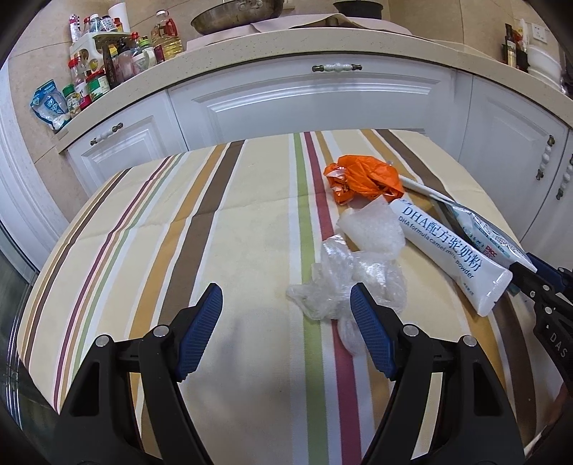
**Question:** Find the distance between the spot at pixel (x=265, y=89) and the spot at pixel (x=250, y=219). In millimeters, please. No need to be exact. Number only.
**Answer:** 363

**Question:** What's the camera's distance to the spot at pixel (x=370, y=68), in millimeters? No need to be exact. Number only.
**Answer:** 397

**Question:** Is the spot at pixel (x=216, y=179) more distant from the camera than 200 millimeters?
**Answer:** Yes.

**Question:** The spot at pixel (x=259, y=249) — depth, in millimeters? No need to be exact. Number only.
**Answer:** 201

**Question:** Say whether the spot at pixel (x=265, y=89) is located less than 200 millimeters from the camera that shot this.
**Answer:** No.

